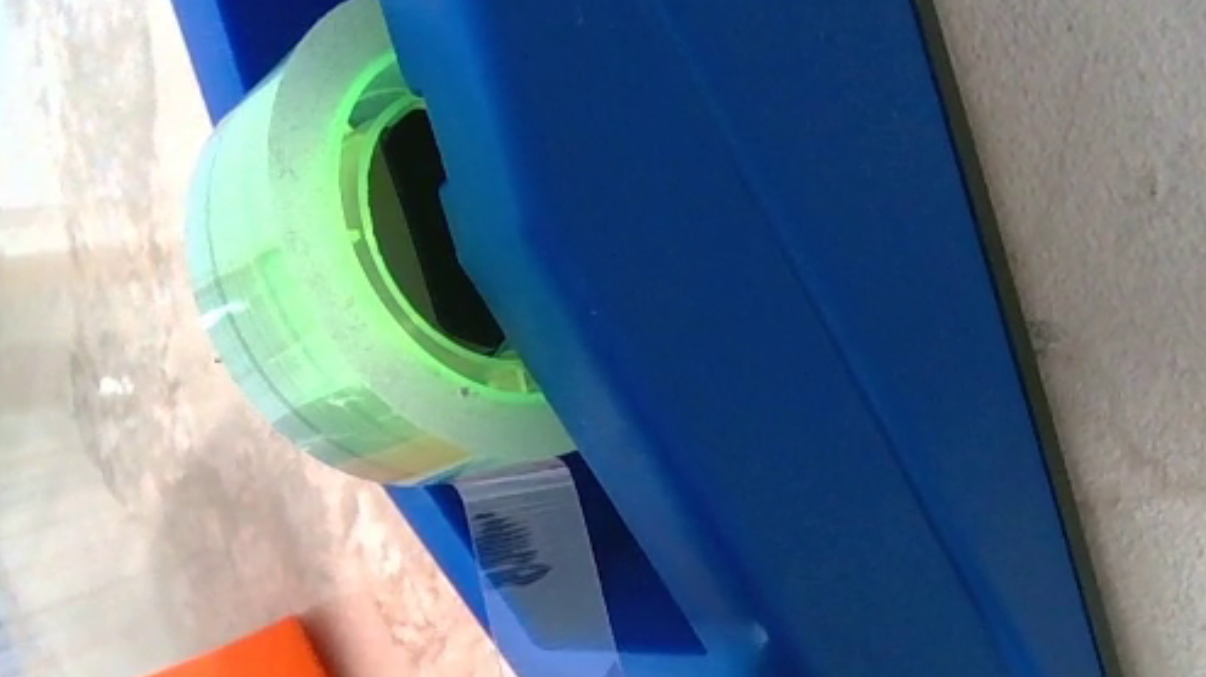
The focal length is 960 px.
The width of the green-cored roll is twenty-four millimetres.
In the real world, the longest dimension of the green-cored roll is about thirty-nine millimetres.
